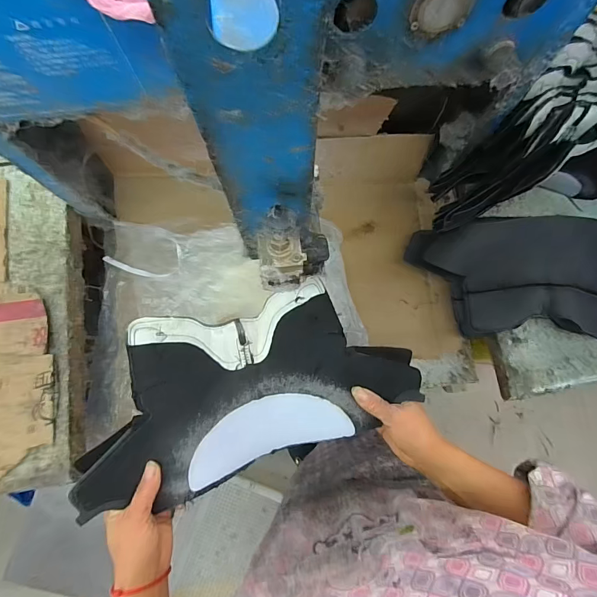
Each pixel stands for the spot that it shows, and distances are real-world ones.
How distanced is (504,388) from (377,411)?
31.8 cm

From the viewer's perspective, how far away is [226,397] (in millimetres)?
412

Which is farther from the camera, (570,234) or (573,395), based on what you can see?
(573,395)

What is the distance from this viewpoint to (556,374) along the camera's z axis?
57.7cm

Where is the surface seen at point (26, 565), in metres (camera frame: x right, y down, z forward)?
(-0.550, 0.546, 0.751)

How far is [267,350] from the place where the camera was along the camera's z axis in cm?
43.6

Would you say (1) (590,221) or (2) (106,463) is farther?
(1) (590,221)

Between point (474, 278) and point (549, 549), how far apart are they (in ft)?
1.42

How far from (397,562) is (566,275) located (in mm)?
541

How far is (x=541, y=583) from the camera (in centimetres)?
20.3

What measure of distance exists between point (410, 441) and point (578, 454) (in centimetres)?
119.8

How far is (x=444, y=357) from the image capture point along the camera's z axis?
0.65m

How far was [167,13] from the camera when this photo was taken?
11.9 cm

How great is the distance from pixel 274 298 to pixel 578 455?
52.00 inches

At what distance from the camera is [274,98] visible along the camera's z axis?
0.522 ft

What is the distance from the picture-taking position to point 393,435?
1.266 feet

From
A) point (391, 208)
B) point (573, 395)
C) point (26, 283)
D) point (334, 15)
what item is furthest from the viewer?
point (573, 395)

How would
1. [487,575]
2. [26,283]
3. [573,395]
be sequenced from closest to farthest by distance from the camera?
[487,575], [26,283], [573,395]

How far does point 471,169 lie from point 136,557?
25.48 inches

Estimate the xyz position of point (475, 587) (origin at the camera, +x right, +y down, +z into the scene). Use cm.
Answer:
(10.6, 17.1, 20.9)

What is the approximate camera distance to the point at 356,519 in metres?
0.37

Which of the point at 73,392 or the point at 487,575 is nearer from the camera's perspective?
the point at 487,575

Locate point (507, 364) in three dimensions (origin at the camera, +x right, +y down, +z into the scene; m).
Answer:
(0.350, 0.110, 0.584)
